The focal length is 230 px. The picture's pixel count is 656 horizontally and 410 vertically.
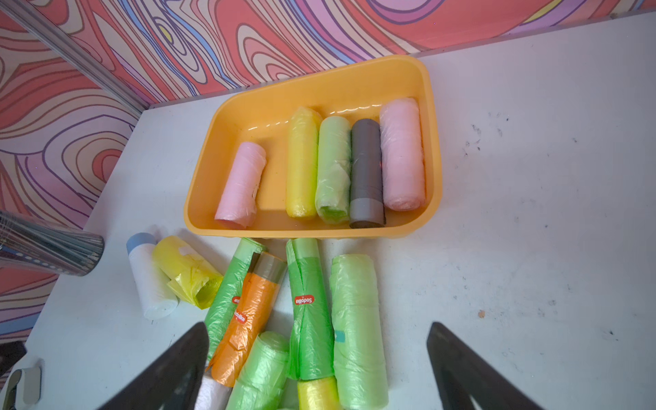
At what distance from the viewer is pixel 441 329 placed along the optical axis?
8.8cm

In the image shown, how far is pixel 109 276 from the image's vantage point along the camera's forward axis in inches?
17.98

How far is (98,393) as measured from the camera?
364 mm

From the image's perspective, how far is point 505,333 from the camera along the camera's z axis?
0.233 m

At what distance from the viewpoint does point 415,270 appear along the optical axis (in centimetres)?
28.1

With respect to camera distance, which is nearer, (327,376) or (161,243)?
(327,376)

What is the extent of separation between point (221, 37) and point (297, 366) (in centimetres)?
57.4

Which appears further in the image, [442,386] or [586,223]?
[586,223]

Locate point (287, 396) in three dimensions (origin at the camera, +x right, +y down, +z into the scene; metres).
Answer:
(-0.035, 0.213, 0.273)

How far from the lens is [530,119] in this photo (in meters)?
0.304

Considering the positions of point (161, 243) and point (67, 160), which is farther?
point (67, 160)

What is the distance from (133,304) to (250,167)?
312 millimetres

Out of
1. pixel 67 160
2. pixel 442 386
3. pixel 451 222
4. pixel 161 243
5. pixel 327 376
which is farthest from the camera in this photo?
pixel 67 160

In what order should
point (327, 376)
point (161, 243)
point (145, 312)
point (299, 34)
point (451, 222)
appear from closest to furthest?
1. point (327, 376)
2. point (451, 222)
3. point (145, 312)
4. point (161, 243)
5. point (299, 34)

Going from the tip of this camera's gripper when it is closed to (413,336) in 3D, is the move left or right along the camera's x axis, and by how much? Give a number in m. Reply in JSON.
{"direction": "right", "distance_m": 0.108}

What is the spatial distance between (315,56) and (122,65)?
517mm

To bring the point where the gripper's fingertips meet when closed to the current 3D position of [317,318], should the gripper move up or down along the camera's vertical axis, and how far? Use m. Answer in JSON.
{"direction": "down", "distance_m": 0.071}

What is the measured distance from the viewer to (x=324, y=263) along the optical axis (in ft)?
1.050

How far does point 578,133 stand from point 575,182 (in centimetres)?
6.4

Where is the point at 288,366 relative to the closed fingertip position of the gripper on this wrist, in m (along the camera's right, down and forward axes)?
(-0.031, 0.110, 0.150)

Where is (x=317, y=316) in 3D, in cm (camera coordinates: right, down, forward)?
(0.1, 11.9, 26.4)

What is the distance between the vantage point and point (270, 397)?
248 mm

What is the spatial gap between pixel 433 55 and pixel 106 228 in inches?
29.47

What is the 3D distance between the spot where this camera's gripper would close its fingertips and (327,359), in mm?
184

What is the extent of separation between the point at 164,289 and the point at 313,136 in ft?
1.061

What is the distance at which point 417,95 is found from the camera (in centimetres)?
33.7

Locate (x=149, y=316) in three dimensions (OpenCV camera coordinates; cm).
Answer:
(-25.9, 16.2, 35.6)
